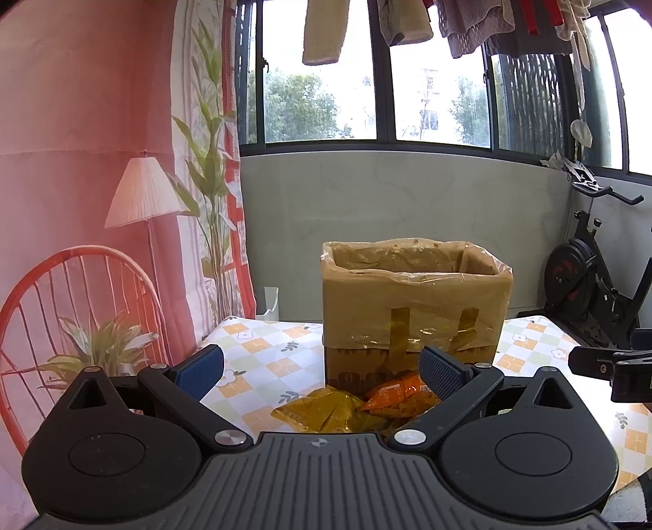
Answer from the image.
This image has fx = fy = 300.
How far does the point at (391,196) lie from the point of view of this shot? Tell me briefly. The camera is 1.58 metres from the point at (391,196).
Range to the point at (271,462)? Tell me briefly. Somewhere near 0.05 metres.
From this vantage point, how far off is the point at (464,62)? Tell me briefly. I'd estimate 1.39 metres.
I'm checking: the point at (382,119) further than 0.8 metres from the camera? Yes.
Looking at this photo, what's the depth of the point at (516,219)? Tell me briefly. I'd say 1.55 metres.
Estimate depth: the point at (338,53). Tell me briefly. Close to 1.08 metres.
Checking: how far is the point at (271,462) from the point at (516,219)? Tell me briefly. It's about 1.98 metres.
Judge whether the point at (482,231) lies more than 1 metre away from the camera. Yes.
